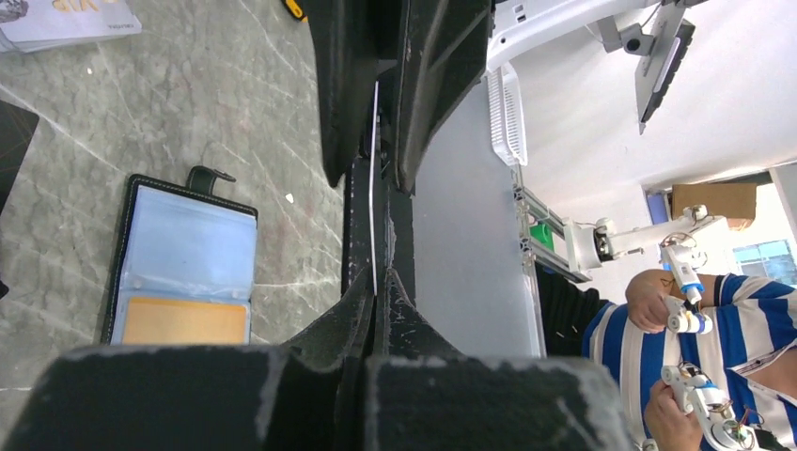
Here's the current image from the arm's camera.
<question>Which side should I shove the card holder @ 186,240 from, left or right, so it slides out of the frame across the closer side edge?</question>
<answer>Right.</answer>
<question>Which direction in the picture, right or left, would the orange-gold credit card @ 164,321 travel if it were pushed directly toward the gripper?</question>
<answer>Right.</answer>
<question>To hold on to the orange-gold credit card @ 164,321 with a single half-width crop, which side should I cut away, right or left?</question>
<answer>Right.</answer>
